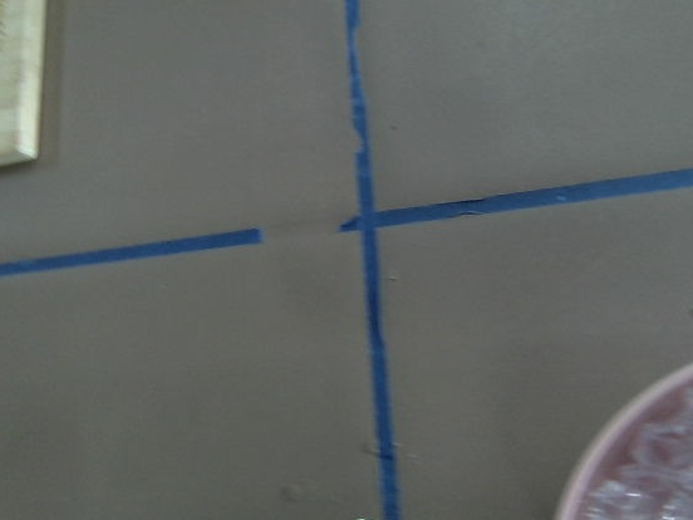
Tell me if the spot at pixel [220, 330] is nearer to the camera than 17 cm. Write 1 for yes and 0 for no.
0
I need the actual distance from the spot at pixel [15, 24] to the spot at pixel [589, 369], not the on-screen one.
Around 48.1 cm.
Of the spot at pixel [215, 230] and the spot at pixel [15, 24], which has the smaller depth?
The spot at pixel [215, 230].
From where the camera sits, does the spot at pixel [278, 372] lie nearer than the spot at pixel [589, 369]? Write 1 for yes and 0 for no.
0
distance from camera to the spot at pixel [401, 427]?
Around 33.5 cm.
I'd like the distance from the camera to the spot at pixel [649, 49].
Around 33.1 cm.
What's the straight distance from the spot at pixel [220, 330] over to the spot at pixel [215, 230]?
Around 6.8 cm.
